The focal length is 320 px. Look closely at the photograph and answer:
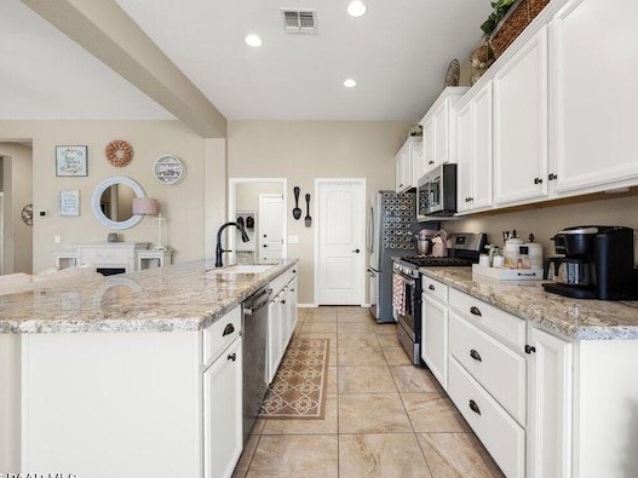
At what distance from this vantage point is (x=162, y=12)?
2761 mm

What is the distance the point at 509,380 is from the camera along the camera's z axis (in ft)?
4.17

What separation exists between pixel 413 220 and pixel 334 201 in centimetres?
149

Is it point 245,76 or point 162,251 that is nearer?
point 245,76

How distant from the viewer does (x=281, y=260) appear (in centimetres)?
352

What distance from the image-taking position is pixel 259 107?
4.64 m

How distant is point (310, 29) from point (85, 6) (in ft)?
5.25

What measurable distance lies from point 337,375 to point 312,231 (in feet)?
9.31

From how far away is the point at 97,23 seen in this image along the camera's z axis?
2.47 meters

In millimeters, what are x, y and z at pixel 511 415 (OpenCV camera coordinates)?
(794, 726, 1257)

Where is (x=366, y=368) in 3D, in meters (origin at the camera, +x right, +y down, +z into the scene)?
(0.41, 1.10, 2.70)

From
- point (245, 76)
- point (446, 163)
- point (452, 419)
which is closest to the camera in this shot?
point (452, 419)

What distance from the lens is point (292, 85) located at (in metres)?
3.94

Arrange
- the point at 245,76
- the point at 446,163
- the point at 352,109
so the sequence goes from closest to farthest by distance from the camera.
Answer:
the point at 446,163
the point at 245,76
the point at 352,109

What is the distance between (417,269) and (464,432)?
120cm

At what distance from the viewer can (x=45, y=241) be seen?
527 cm

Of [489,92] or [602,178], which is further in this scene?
[489,92]

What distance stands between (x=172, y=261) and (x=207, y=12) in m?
3.61

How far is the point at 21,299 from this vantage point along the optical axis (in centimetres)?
140

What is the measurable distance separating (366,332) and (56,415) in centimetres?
302

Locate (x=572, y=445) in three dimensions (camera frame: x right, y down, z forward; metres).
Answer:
(0.79, 0.64, 0.93)

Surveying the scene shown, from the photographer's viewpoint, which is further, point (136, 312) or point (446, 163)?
point (446, 163)

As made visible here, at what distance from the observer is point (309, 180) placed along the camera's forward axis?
5.08m
